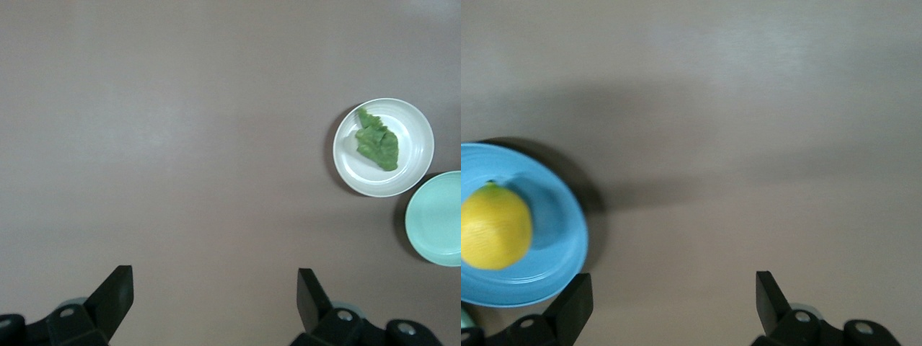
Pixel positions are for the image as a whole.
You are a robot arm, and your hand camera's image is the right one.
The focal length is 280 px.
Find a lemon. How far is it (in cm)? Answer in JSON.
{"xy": [493, 227], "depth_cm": 25.8}
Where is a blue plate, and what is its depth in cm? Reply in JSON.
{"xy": [555, 238], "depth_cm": 32.1}
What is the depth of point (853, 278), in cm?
37.8
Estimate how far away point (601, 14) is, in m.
0.258
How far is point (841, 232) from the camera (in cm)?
35.2
